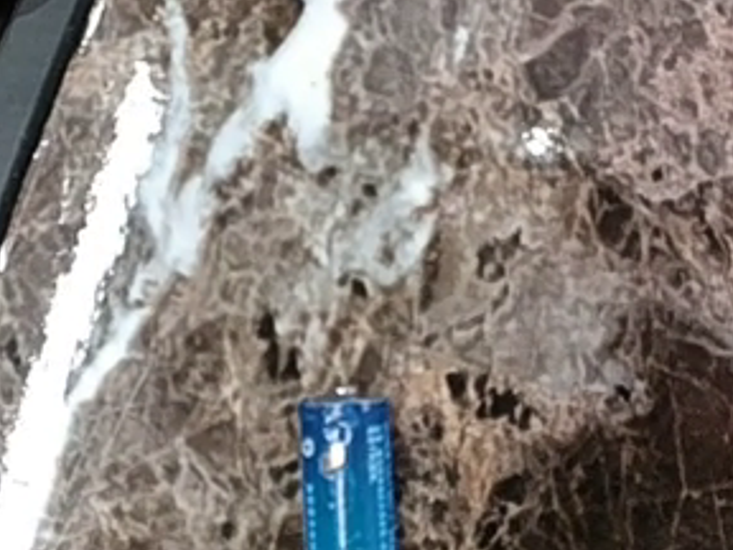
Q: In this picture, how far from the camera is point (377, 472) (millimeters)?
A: about 99 millimeters
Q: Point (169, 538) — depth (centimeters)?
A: about 10.0 centimeters
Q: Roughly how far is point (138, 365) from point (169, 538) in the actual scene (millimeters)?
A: about 21 millimeters
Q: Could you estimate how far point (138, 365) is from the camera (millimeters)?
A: about 102 millimeters
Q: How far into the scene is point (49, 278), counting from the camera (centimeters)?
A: about 10.2 centimeters
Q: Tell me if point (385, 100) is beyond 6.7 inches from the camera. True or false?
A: false
